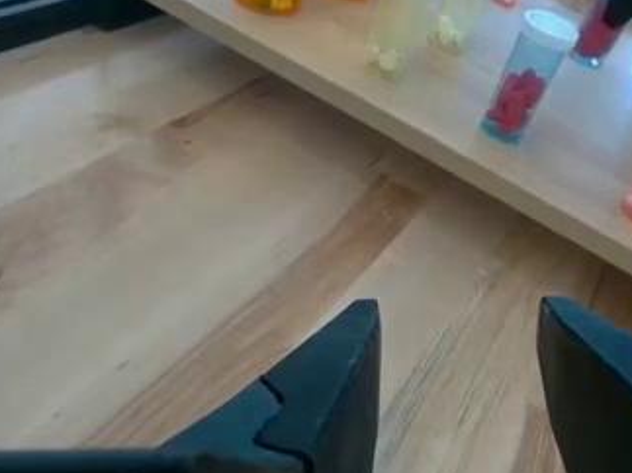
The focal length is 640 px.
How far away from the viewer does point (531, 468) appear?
0.737 feet

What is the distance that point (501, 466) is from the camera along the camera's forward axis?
0.732 feet

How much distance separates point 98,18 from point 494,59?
226 mm

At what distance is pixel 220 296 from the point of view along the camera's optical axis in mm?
255

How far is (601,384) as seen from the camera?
0.249 ft

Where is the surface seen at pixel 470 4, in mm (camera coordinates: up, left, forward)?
(135, -90, 357)

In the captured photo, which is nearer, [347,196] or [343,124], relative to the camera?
[347,196]

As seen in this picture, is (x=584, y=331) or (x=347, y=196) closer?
(x=584, y=331)

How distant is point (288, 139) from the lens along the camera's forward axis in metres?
0.334

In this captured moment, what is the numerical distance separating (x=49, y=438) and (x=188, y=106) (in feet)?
0.606

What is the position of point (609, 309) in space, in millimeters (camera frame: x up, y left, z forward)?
(-36, -143, 293)

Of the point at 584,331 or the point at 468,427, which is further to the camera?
the point at 468,427

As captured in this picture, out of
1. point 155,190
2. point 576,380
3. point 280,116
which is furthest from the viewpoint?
point 280,116

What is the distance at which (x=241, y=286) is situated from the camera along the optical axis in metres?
0.260

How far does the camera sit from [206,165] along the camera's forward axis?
1.009ft

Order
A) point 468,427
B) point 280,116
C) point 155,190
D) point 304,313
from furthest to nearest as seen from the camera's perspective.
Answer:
point 280,116 > point 155,190 > point 304,313 > point 468,427

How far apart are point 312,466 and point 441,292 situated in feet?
0.740

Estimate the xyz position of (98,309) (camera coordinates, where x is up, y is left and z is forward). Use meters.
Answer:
(-0.026, 0.077, 0.240)

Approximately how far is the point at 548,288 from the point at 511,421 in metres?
0.082

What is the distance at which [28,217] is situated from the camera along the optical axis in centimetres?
26.5

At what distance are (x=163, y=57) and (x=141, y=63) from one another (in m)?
0.014

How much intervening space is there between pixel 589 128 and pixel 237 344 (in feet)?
0.736

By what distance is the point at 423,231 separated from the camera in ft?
1.002
